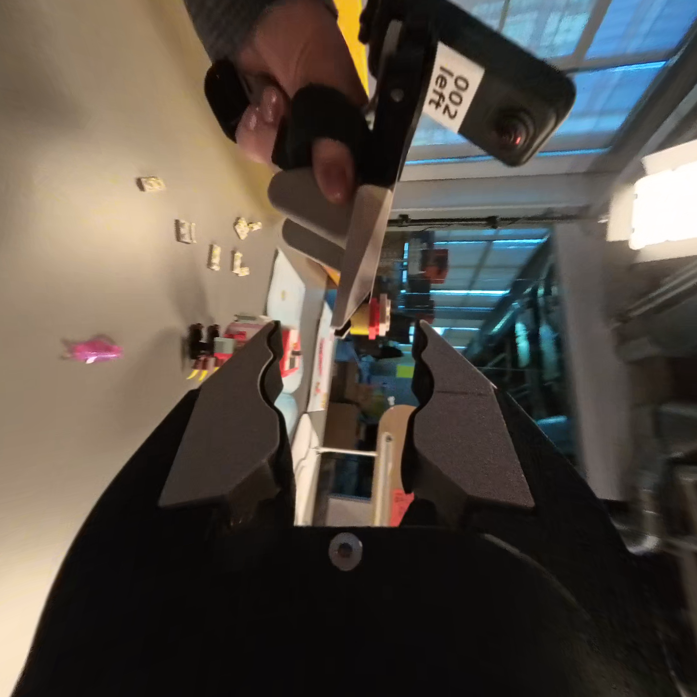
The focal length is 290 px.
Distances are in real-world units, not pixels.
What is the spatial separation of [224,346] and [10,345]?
0.12m

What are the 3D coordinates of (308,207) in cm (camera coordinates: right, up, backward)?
(-1.9, 6.8, -14.0)

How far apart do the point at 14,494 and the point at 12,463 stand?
16 mm

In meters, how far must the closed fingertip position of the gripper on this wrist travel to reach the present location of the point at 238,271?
0.21

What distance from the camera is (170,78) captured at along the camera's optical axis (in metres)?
0.22

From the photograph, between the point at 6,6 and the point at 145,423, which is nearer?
the point at 6,6

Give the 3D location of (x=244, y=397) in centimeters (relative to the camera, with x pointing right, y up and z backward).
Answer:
(-3.1, -1.5, -8.8)

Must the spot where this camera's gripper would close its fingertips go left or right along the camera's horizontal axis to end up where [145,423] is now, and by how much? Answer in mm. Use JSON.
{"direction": "left", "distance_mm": 148}

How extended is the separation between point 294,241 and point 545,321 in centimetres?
445.5

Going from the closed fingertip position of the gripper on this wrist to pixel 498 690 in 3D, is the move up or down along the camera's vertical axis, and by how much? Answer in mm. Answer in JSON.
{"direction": "down", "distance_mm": 57}

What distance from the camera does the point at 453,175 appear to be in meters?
3.37

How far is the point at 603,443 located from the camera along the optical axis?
2.48 meters

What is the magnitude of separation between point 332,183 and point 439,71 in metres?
0.11

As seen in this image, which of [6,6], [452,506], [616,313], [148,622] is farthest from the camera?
[616,313]

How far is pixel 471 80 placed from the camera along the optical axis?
162mm

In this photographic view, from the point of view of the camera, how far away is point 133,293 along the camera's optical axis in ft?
0.65

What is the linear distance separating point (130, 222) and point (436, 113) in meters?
0.21

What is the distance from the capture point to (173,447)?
0.07 metres

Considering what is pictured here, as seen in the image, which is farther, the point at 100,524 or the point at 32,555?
the point at 32,555

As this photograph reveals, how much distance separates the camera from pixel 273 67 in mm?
140

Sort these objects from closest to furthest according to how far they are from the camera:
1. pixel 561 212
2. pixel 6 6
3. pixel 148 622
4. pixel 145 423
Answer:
pixel 148 622 < pixel 6 6 < pixel 145 423 < pixel 561 212

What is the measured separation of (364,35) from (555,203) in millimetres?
3896

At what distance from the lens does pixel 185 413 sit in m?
0.08

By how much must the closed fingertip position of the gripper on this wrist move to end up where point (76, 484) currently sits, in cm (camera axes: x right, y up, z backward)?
(-15.7, -9.2, -1.6)

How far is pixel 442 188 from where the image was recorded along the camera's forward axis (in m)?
3.39

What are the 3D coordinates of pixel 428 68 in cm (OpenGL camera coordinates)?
(3.7, 12.9, -13.5)

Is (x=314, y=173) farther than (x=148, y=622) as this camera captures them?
Yes
